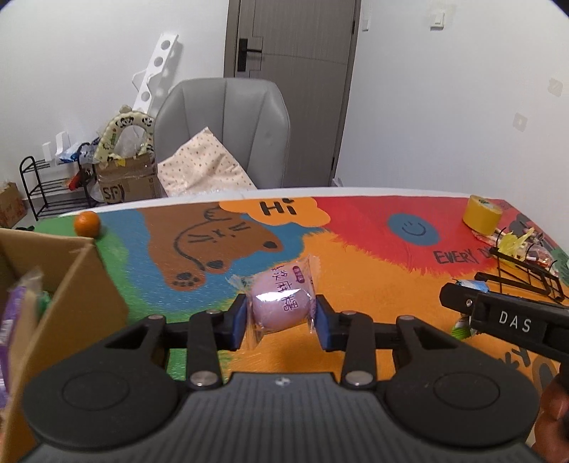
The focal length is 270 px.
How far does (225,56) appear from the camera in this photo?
4.394ft

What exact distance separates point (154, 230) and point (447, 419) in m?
0.36

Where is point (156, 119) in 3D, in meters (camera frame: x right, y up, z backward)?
(-0.415, 0.388, -0.740)

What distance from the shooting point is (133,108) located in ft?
4.22

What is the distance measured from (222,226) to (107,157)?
1.34 metres

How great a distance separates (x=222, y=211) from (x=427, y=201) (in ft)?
1.29

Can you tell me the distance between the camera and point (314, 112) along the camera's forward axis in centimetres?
168.8

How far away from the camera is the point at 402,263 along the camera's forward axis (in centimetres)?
31.5

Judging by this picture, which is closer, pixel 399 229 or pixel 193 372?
pixel 193 372

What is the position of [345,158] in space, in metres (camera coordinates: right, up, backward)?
(0.450, 0.569, -1.807)

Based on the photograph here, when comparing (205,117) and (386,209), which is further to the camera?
(205,117)

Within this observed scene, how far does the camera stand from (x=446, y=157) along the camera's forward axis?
35.45 inches

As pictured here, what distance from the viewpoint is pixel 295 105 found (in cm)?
163.7

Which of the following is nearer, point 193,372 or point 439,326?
point 193,372

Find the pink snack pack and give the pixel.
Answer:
(281, 303)

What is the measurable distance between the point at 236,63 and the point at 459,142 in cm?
133.8

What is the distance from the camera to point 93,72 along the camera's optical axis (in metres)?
1.14

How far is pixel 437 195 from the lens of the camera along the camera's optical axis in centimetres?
51.2
